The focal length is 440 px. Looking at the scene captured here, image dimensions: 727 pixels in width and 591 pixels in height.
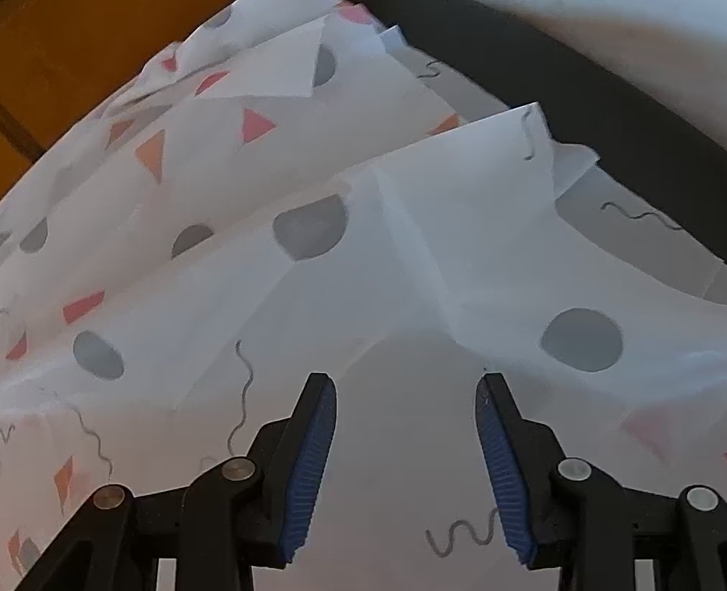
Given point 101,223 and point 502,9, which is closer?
point 101,223

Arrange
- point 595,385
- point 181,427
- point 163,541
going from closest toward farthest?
1. point 163,541
2. point 595,385
3. point 181,427

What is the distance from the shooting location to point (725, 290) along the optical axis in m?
0.161

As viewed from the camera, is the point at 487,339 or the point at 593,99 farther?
the point at 593,99

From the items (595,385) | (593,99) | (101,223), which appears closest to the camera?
(595,385)

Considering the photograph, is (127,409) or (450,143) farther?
(127,409)

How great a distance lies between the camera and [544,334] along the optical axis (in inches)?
5.95

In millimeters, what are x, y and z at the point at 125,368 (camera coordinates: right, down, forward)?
(-121, 38, 200)

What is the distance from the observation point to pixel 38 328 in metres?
0.242

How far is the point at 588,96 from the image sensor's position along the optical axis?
233 mm

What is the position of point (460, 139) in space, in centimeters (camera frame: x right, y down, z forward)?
(3.8, -6.2, 16.5)

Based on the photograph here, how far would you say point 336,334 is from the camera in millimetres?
188

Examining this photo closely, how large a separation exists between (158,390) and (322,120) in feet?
0.590

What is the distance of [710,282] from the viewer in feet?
0.543

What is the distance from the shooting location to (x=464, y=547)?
0.152 metres

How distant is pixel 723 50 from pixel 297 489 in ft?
0.985

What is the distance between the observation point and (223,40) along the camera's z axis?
0.256 meters

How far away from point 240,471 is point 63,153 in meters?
0.366

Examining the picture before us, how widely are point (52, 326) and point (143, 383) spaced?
104mm

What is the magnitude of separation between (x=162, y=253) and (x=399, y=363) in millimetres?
159

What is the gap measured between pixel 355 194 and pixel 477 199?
1.84 inches

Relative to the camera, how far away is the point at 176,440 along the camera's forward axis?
19.6 cm

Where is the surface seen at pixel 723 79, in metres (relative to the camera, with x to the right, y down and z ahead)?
(0.218, -0.130, 0.179)
